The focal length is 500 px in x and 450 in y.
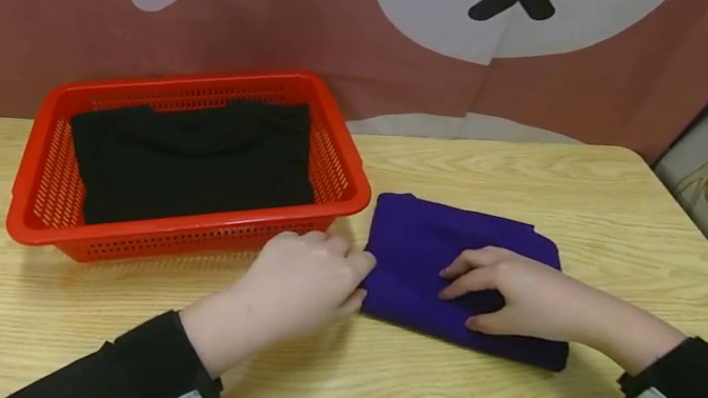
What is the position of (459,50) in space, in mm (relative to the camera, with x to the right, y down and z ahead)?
(127, -199, 608)

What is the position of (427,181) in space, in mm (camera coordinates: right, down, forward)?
(94, -27, 677)

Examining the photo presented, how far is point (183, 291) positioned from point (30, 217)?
0.561 feet

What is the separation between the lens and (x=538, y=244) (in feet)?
2.025

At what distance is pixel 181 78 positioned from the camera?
59.6 cm

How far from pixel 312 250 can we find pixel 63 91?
390 millimetres

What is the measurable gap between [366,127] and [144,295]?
0.394 meters

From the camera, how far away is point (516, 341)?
531mm

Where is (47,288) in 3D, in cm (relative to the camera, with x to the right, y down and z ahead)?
(-31.7, 10.6, 49.5)

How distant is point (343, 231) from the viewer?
59.8cm

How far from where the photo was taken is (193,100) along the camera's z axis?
61.6 cm

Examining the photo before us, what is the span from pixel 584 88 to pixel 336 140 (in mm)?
346

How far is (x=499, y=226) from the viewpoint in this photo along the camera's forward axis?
62.8 centimetres

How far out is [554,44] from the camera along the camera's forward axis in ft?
2.026

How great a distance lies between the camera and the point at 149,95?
592 millimetres

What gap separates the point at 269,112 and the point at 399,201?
20.8 cm

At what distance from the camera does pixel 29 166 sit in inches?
18.22
